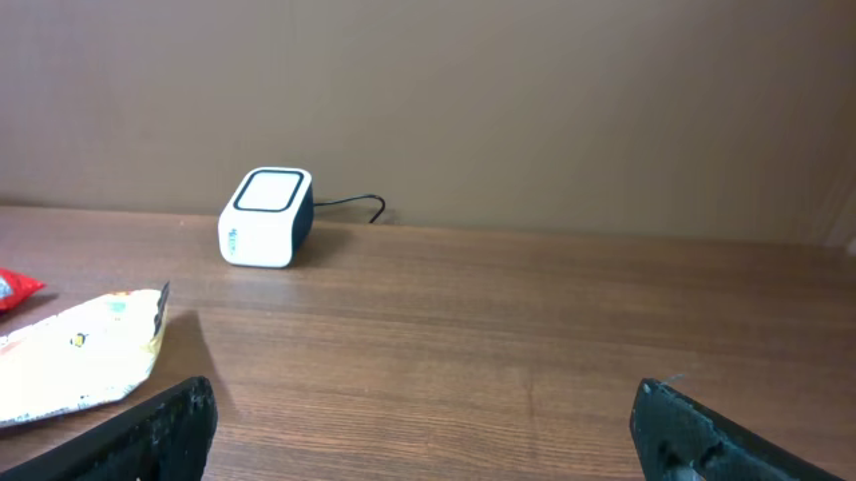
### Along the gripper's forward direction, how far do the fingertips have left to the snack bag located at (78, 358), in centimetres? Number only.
17.2

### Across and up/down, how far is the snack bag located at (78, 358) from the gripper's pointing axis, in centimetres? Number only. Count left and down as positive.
25.0, 13.5

